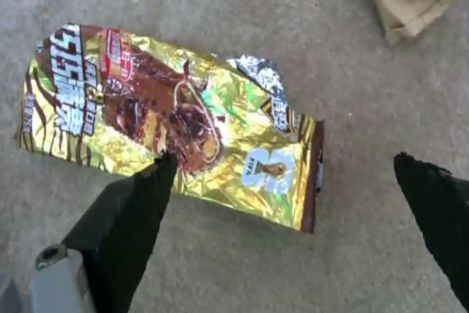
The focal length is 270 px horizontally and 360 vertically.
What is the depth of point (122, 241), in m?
0.080
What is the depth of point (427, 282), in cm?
15.8
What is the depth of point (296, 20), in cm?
16.7
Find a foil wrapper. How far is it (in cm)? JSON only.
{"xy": [171, 123], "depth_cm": 16.2}
